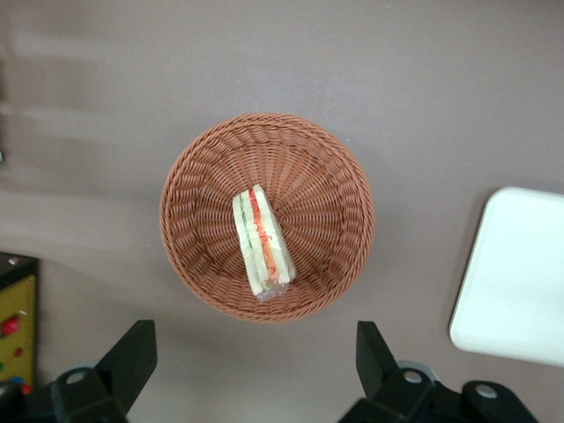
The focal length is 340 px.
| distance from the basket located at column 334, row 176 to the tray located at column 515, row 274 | 32.8 cm |
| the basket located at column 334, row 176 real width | 29.0 cm |
